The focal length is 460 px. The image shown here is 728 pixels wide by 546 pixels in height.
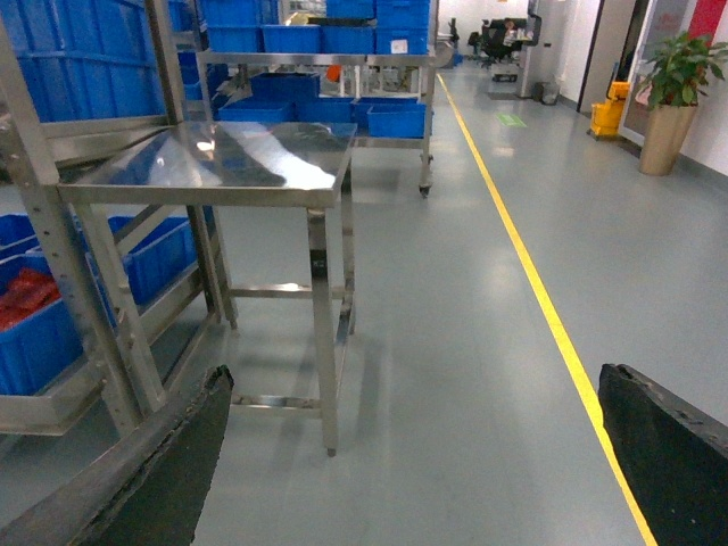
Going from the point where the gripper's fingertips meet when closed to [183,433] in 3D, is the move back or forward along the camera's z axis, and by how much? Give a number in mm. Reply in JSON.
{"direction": "back", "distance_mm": 23}

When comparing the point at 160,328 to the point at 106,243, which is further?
the point at 160,328

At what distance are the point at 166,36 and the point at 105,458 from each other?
4.983 ft

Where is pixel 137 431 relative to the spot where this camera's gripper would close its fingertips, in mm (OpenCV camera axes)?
(-48, 2, -25)

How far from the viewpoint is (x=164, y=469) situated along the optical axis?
0.07 meters

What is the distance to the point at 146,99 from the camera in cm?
135.3

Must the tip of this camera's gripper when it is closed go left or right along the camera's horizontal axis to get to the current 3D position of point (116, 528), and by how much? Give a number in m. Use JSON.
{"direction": "left", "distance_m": 0.044}

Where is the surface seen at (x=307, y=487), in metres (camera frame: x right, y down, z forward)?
(-0.169, 0.536, 1.198)

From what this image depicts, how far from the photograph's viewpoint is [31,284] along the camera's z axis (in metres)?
1.28

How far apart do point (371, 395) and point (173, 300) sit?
0.72 m

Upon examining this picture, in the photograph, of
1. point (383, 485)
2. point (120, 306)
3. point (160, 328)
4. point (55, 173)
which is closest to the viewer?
point (55, 173)

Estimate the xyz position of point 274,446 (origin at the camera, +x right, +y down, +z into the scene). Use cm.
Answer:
(-28.0, 47.0, 131.4)

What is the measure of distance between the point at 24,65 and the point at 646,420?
4.627 feet

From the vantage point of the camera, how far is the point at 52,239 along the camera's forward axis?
90.2cm

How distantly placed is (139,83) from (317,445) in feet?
3.83

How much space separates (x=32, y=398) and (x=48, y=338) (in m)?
0.13

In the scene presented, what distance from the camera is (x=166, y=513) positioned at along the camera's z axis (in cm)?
7.5

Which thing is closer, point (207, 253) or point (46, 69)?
point (46, 69)

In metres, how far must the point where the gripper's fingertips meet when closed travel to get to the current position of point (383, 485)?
1.22

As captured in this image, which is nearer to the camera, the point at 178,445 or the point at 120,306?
the point at 178,445

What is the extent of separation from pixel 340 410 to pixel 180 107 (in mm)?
1054

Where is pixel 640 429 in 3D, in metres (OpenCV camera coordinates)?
(0.051, 0.028, 0.087)

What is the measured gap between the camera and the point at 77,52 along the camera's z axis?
107.7 centimetres

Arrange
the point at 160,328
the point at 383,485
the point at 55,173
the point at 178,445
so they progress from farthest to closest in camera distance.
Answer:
the point at 160,328 → the point at 383,485 → the point at 55,173 → the point at 178,445

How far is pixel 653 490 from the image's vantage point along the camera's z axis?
0.09 metres

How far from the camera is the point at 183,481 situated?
0.262ft

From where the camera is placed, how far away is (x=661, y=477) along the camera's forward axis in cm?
8.3
